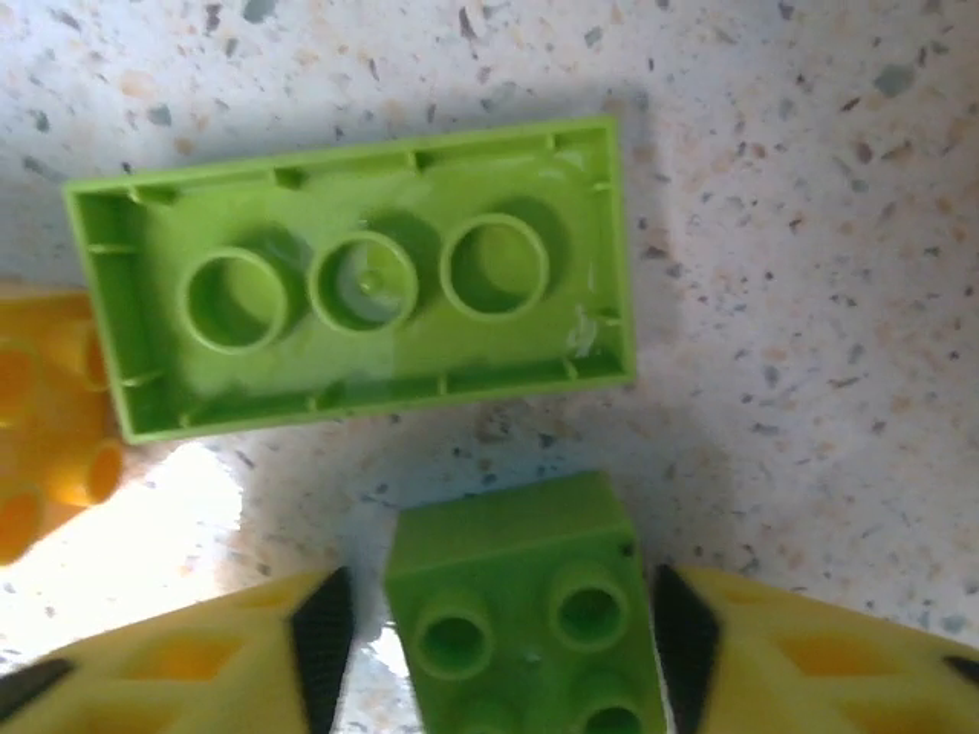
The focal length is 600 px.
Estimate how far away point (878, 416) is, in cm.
9.0
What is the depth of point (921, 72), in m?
0.080
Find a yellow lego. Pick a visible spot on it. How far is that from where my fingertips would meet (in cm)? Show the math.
Where the fingertips would meet: pixel (500, 595), depth ≈ 9.3 cm
Yellow lego: pixel (58, 447), depth ≈ 7.2 cm
Forward = object depth − fingertip depth = 7.2 − 9.3 = -2.1 cm
Right of the fingertips ≈ -5.4 cm
Down from the fingertips ≈ -2.6 cm
Total distance = √(forward² + right² + down²) = √((-2.1)² + (-5.4)² + (-2.6)²) = 6.4 cm
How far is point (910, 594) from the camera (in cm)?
9.6
